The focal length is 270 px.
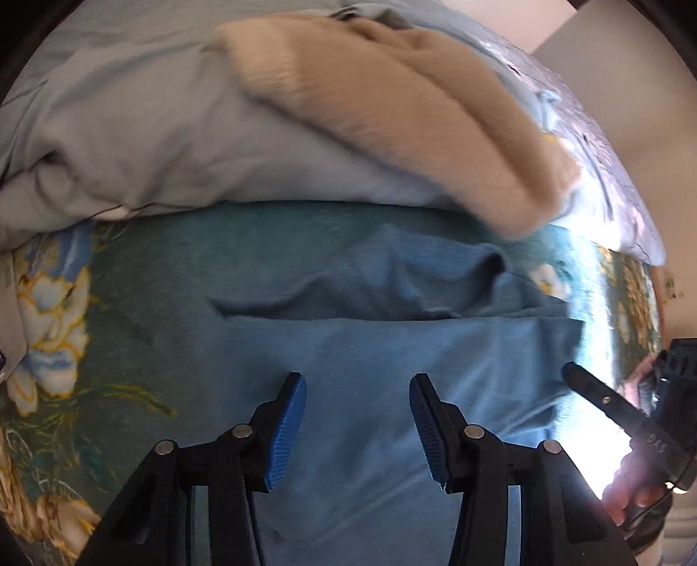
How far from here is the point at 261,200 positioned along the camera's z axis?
18.8cm

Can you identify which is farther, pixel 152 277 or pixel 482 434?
pixel 152 277

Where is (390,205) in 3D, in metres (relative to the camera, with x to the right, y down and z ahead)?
(0.035, -0.066, 0.222)

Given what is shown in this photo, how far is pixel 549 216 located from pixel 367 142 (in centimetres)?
18.7

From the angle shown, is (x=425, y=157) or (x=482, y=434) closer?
(x=482, y=434)

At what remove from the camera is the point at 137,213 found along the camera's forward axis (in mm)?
154

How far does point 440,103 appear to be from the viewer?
14.7 centimetres

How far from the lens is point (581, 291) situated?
29.7 centimetres

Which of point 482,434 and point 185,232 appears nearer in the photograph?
point 482,434

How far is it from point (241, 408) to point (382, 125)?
18.8 cm

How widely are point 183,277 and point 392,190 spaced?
16.6 cm

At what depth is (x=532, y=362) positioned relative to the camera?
0.596 feet

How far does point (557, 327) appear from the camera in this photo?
0.618 feet

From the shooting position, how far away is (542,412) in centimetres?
17.7

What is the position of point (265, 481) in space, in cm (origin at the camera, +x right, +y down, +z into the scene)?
(-2.3, 5.3, 5.7)

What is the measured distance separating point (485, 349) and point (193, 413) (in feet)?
0.652

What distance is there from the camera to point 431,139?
0.156 m
